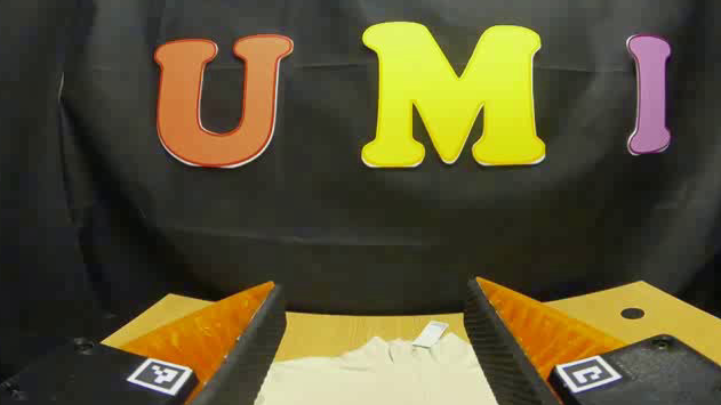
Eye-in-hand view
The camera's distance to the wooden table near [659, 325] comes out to 46 centimetres.
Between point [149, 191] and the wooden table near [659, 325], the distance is 104 centimetres.
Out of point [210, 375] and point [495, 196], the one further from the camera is point [495, 196].
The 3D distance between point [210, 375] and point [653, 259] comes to 91 centimetres.
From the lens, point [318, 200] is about 67 centimetres away.
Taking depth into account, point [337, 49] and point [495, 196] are 43 centimetres apart.
